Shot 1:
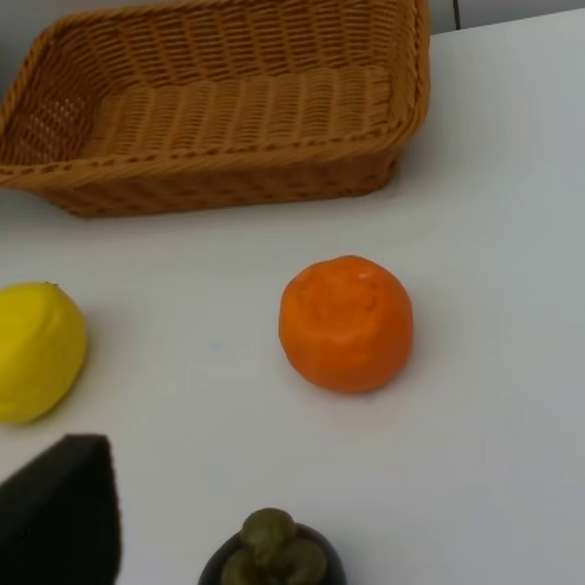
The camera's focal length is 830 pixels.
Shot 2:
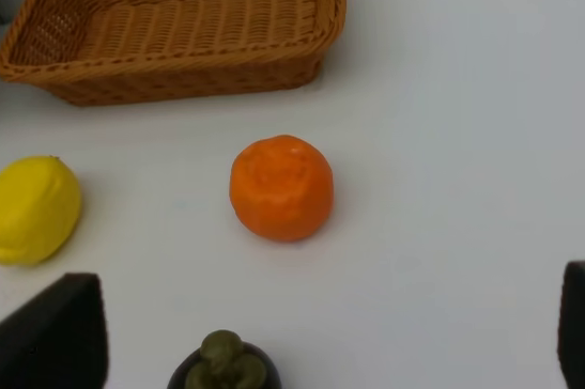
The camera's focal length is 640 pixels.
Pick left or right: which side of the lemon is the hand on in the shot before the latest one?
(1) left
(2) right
(2) right
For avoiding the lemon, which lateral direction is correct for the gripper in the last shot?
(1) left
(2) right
(2) right
